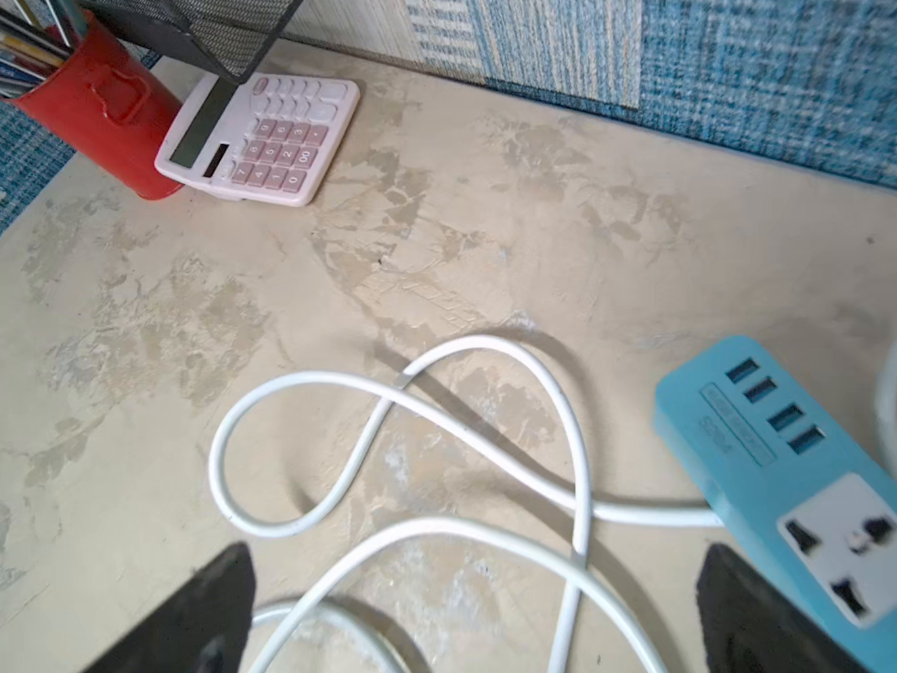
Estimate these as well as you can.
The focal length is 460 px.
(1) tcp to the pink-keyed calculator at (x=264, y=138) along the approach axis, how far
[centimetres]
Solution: 34.3 cm
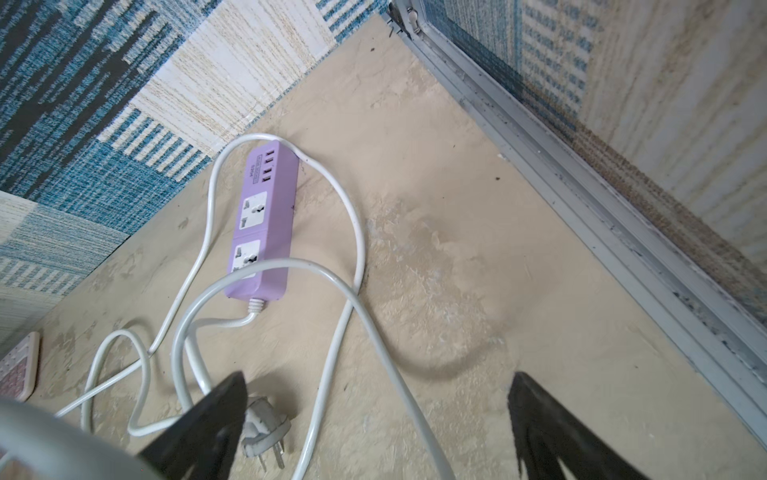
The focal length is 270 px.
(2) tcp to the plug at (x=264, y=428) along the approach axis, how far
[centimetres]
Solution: 5.4 cm
